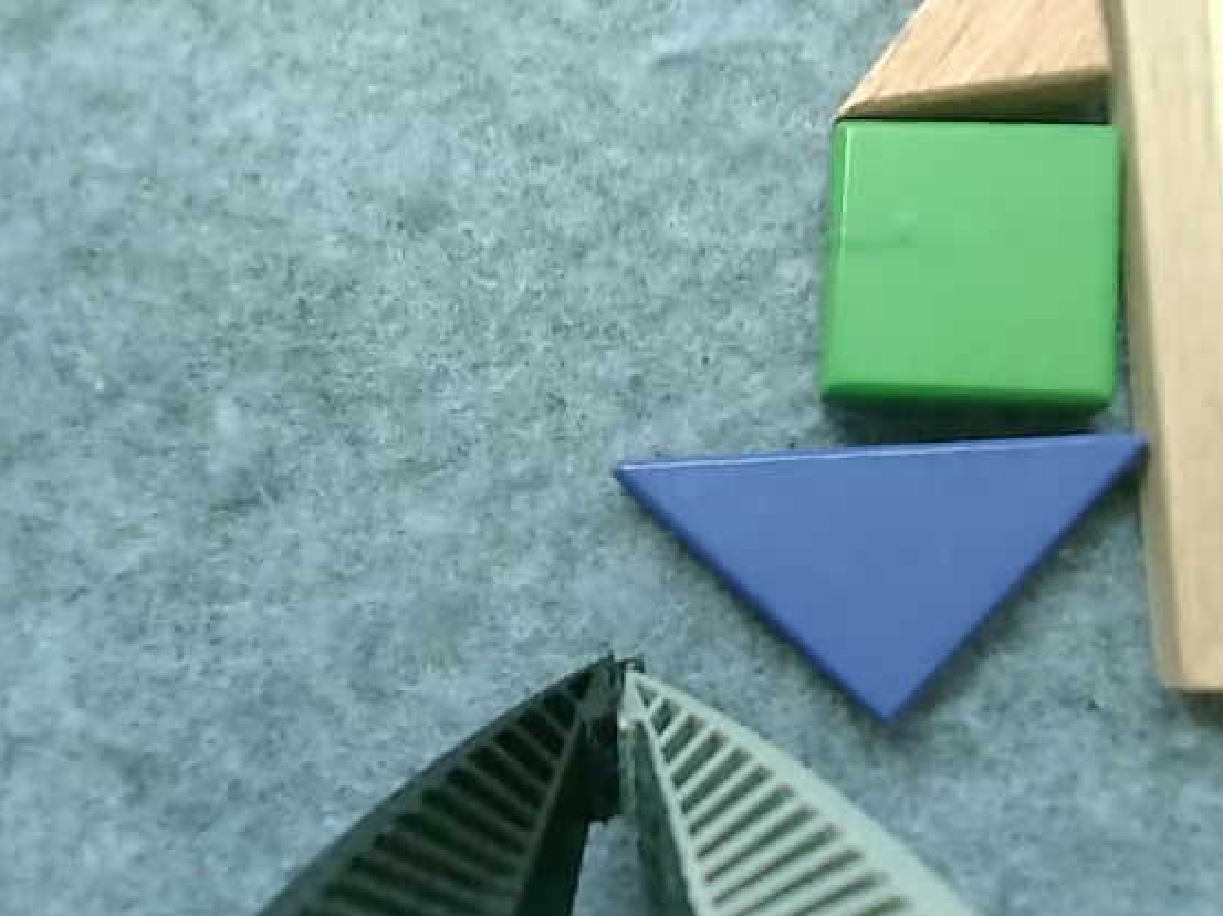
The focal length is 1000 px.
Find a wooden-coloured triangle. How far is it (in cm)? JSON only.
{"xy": [998, 63], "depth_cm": 11.9}
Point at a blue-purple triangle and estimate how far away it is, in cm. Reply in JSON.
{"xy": [892, 543], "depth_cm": 11.6}
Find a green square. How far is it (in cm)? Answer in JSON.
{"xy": [971, 262], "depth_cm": 11.7}
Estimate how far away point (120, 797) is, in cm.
13.1
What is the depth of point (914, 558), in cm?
11.6
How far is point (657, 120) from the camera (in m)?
0.131
